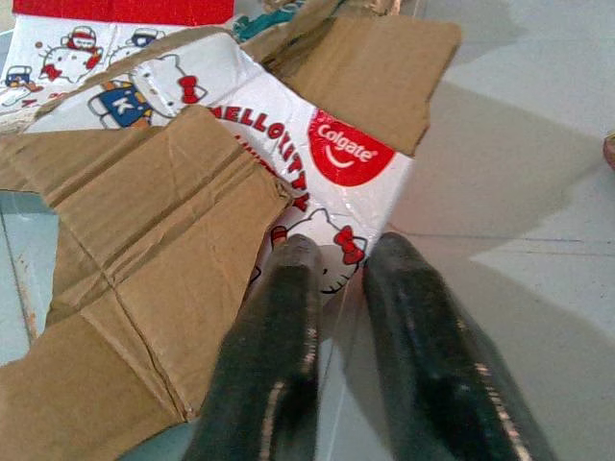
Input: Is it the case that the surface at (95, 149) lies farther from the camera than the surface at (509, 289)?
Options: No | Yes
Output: Yes
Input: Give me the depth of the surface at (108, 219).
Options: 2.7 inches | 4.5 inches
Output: 4.5 inches
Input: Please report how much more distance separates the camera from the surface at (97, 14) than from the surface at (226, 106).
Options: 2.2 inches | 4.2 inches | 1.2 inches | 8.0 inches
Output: 1.2 inches
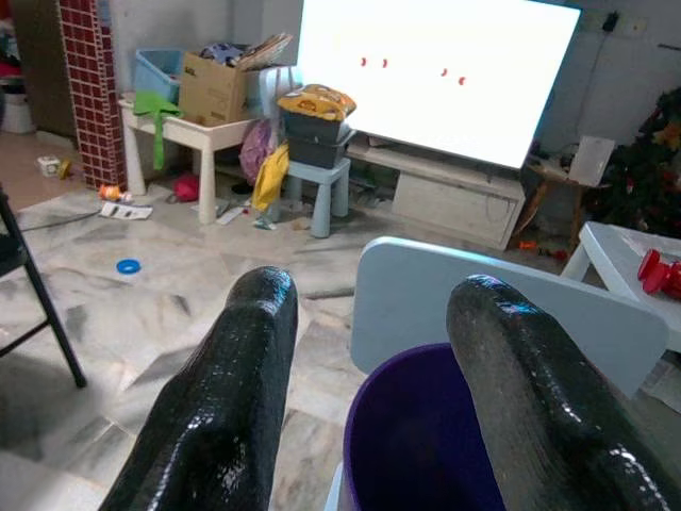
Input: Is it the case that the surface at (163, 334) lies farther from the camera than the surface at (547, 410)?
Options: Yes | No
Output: Yes
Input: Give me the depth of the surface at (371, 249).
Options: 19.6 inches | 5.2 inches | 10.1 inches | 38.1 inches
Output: 19.6 inches
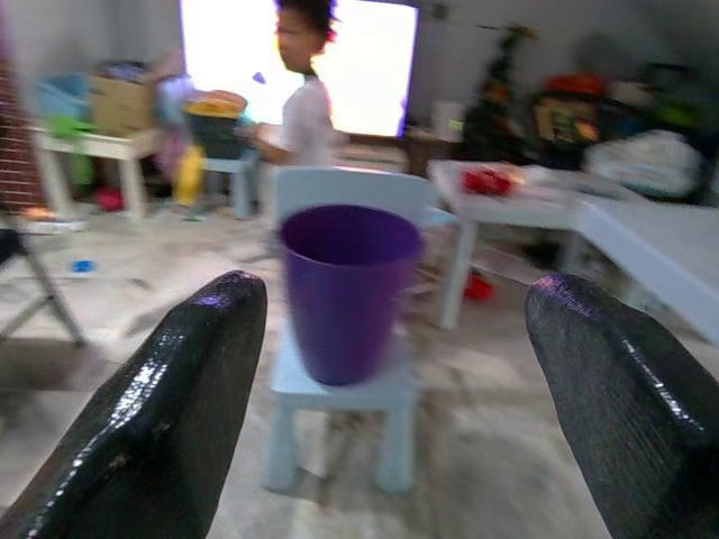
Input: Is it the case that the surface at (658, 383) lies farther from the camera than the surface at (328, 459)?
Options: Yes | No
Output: No
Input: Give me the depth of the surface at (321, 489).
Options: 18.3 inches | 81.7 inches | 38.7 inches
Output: 38.7 inches
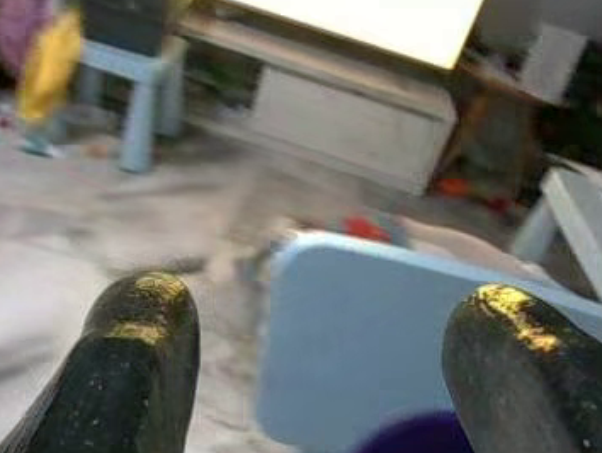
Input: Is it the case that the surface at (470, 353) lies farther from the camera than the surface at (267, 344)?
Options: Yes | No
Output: No
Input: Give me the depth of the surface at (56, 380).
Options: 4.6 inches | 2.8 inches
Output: 2.8 inches
